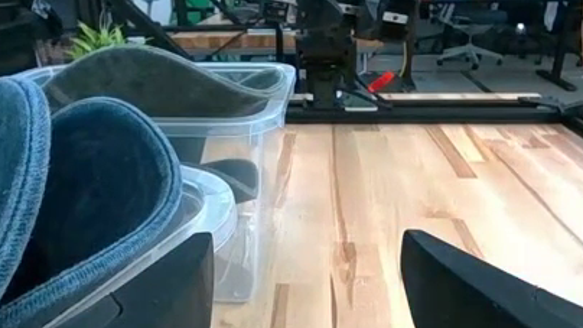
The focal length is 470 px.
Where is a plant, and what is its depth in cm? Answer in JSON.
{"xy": [84, 39], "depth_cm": 66.6}
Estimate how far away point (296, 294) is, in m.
0.371
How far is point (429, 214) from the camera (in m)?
0.477
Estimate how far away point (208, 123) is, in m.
0.297
